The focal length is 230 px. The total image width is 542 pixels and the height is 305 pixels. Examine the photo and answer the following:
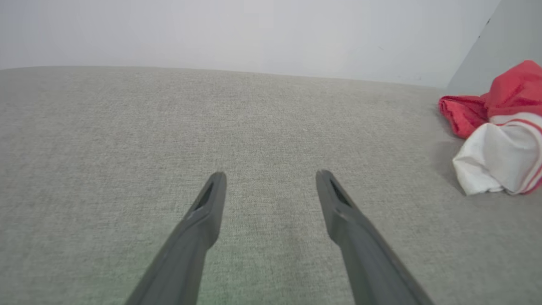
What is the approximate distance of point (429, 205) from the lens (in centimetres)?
17.1

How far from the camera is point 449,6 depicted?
486 millimetres

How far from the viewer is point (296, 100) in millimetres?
269

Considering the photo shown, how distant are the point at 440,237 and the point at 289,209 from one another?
0.346 ft

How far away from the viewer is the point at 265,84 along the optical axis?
0.967ft

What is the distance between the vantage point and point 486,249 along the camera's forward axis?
0.499 feet

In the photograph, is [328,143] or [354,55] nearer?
[328,143]

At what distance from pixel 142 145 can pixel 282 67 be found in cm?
41.0

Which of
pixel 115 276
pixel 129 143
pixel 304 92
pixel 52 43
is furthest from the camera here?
pixel 52 43

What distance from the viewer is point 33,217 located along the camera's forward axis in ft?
0.43

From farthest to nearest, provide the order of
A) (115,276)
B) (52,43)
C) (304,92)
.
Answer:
(52,43), (304,92), (115,276)

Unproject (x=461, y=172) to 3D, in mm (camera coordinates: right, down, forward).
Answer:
(162, 17, 187)

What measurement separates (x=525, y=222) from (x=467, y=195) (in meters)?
0.05

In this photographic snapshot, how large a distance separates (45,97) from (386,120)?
14.51 inches

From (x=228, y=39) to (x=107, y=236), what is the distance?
0.44m

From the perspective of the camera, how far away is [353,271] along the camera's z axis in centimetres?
7.1

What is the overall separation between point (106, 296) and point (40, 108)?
210 mm

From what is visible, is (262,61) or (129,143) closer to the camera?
(129,143)

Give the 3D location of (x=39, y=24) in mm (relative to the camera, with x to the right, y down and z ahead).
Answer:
(-426, -235, 386)

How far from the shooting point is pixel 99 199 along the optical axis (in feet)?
0.48

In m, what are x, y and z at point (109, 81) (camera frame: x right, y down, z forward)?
(-0.193, -0.084, 0.264)

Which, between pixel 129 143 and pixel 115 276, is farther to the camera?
pixel 129 143

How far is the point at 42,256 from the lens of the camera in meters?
0.12
